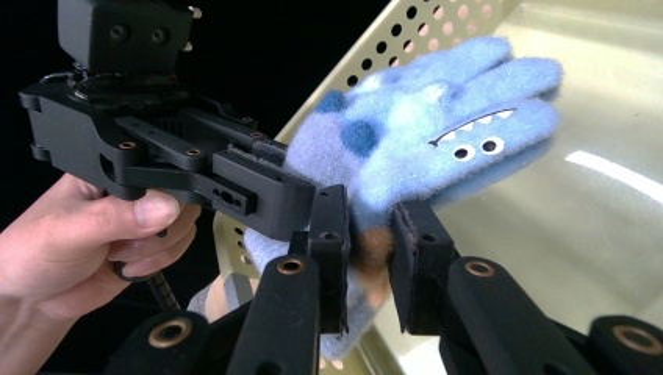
i need the depth for the spot at x=351, y=230
I need it in cm. Tell me briefly.
=> Approximately 11.4 centimetres.
Depth-wise, how much farther is the spot at x=602, y=47 than the spot at x=418, y=282 in cm? Tell me briefly.
=> Looks like 12.8 centimetres.
Given 20 centimetres, is the spot at x=222, y=166 nearer the camera than that? Yes or no?
=> yes
From where this photo was taken, how far away is the spot at x=53, y=113 in cm? Tell me briefly.
=> Looks like 13.7 centimetres.
Using depth, how far is the spot at x=460, y=230 from the spot at x=388, y=128 in cm? Tell me briefly.
=> Close to 12.1 centimetres.
Does the spot at x=388, y=128 fall at a range of less than 5 centimetres from the camera? Yes or no?
=> no
What's the range from the camera to the spot at x=460, y=230 in cm? Answer in a sentence.
=> Its depth is about 21.4 centimetres.
